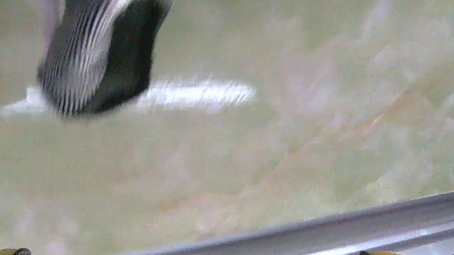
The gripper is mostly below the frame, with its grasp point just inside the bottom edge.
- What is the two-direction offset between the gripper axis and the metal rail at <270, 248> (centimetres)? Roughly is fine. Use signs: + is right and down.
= +4, +9
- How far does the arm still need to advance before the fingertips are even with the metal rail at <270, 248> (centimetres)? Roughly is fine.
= 9
